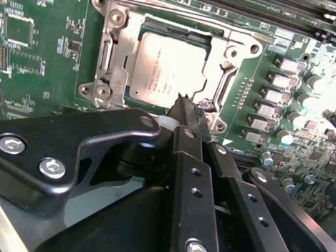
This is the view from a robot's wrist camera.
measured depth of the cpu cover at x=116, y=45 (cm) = 17
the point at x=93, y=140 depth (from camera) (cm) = 9
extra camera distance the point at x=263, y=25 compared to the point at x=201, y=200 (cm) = 8
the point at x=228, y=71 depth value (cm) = 17
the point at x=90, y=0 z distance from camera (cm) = 16
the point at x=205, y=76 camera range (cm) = 17
